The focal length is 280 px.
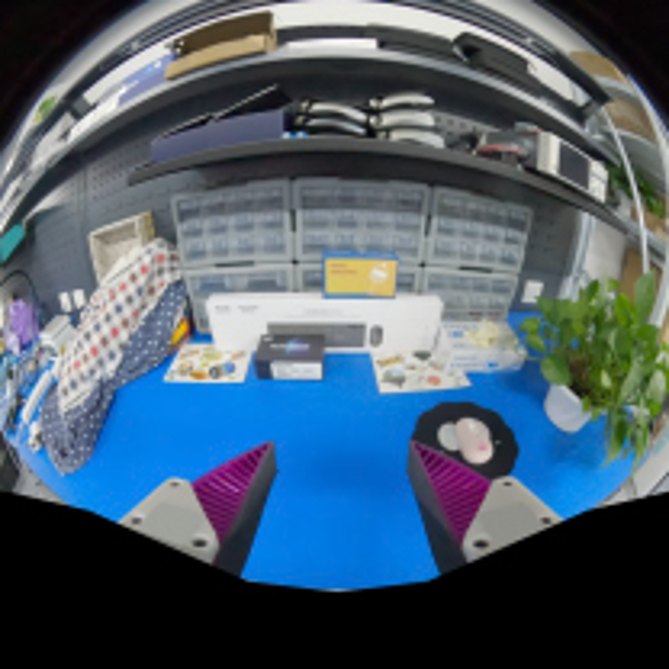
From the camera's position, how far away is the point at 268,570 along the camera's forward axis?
0.263 m

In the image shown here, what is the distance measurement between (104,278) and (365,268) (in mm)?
729

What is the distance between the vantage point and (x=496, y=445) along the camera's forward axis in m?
0.426

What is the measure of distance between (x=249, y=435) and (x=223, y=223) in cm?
45.0

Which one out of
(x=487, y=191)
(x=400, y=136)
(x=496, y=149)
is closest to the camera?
(x=496, y=149)

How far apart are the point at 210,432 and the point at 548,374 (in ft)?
2.062

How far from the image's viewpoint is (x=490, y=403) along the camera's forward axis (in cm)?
51.9

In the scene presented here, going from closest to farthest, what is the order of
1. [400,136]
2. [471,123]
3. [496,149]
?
[496,149] < [400,136] < [471,123]

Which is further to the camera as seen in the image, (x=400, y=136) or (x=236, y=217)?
(x=236, y=217)

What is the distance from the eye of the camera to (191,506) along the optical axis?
7.8cm

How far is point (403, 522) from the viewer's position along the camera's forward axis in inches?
12.94

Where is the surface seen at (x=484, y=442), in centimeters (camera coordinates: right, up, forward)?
(25.3, -18.2, 40.3)

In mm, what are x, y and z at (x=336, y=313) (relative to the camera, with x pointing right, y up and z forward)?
(3, 46, 610)

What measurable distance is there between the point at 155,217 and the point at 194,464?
2.359 feet

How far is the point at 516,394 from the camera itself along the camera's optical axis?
536 millimetres

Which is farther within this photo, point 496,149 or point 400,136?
point 400,136

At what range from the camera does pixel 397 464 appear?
41.8cm

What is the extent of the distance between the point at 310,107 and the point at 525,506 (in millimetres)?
602

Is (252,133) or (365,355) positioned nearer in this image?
(252,133)

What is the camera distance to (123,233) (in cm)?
67.3

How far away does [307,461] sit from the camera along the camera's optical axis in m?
0.425

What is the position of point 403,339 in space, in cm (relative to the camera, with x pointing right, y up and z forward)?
(16.2, -1.1, 64.7)

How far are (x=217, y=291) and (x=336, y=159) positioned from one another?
448mm
